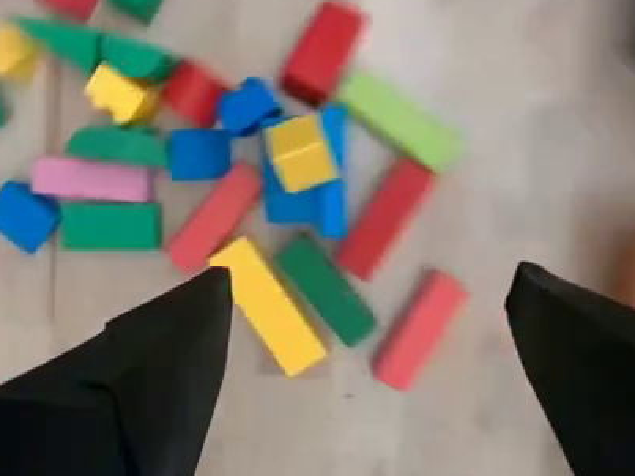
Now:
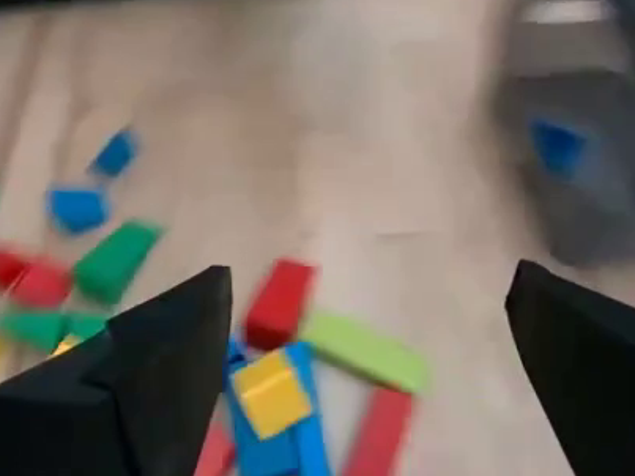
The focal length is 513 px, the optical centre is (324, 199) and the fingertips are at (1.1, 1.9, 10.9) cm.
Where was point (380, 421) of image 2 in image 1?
[396, 192]
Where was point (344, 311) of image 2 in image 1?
[387, 73]
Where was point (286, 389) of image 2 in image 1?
[315, 157]
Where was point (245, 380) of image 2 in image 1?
[278, 140]
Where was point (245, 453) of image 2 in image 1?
[271, 198]
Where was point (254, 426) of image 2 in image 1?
[282, 182]
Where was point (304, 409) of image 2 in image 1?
[330, 174]
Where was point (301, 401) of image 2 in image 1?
[328, 167]
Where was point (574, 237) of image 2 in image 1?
out of view
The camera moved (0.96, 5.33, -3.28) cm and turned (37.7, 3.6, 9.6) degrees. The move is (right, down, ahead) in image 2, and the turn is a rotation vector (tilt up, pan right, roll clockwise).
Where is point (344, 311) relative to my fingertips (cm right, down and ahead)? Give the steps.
Same point in image 1: (387, 73)
Lens distortion: small
With the camera's turn undone = (387, 73) rotated by (-37.7, -3.6, -9.6) degrees = (363, 418)
Shift in y = 418 - 311 = 107 px
Pixels from centre = 418 - 199 = 219 px
Depth = (focal length · move down - pixels from centre · move ahead) / shift = (513 · 5.33 - 219 · (-3.28)) / 107 = (2734.29 - (-718.32)) / 107 = 3452.61 / 107 = 32.3 cm
Right of the camera = (x - centre x) · depth / focal length = (344 - 324) · 32.3 / 513 = 1.3 cm
Down from the camera = (y - centre y) · depth / focal length = (311 - 199) · 32.3 / 513 = 7.1 cm
From the fingertips = (right, down, depth) - fingertips = (1.3, 7.1, 32.3) - (1.1, 1.9, 10.9) = (0.2, 5.2, 21.4) cm
Is that point where the fingertips would close? no
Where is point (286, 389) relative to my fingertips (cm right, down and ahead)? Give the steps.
Same point in image 1: (315, 157)
Lens distortion: small
With the camera's turn undone = (315, 157) rotated by (-37.7, -3.6, -9.6) degrees = (302, 537)
Shift in y = 537 - 389 = 148 px
Pixels from centre = 537 - 199 = 338 px
Depth = (focal length · move down - pixels from centre · move ahead) / shift = (513 · 5.33 - 338 · (-3.28)) / 148 = (2734.29 - (-1108.64)) / 148 = 3842.93 / 148 = 26.0 cm
Right of the camera = (x - centre x) · depth / focal length = (286 - 324) · 26.0 / 513 = -1.9 cm
Down from the camera = (y - centre y) · depth / focal length = (389 - 199) · 26.0 / 513 = 9.6 cm
From the fingertips = (right, down, depth) - fingertips = (-1.9, 9.6, 26.0) - (1.1, 1.9, 10.9) = (-3.0, 7.7, 15.1) cm
Is that point where the fingertips would close? no
